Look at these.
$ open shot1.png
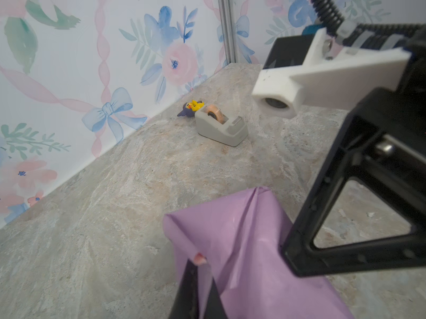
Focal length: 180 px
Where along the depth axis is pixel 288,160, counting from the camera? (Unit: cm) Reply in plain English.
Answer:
The camera's distance to pixel 288,160 comes out to 32.9 cm.
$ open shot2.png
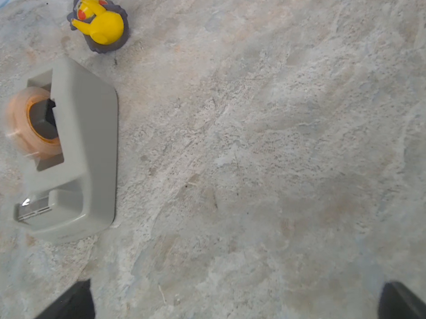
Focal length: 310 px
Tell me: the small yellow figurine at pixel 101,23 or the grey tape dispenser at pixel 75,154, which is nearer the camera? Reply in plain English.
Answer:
Between the small yellow figurine at pixel 101,23 and the grey tape dispenser at pixel 75,154, the one more in the foreground is the grey tape dispenser.
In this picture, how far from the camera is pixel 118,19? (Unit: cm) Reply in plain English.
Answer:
The camera is separated from pixel 118,19 by 26.6 cm.
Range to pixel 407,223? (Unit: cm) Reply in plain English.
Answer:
Pixel 407,223 is at a depth of 16.0 cm.
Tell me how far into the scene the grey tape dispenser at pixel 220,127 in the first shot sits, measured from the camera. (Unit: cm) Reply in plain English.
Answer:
The grey tape dispenser at pixel 220,127 in the first shot has a depth from the camera of 38.1 cm.
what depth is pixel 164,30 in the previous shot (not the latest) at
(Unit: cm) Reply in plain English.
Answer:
Relative to the camera, pixel 164,30 in the previous shot (not the latest) sits at a depth of 53.4 cm.
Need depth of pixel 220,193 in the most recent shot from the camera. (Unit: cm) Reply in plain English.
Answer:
The distance between the lens and pixel 220,193 in the most recent shot is 20.7 cm.
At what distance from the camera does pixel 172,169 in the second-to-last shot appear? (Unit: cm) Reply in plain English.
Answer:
Pixel 172,169 in the second-to-last shot is at a depth of 37.4 cm.
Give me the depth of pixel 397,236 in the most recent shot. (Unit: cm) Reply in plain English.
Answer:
The scene depth at pixel 397,236 in the most recent shot is 16.1 cm.
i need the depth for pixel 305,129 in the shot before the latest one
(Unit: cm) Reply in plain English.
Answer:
The camera is separated from pixel 305,129 in the shot before the latest one by 37.2 cm.
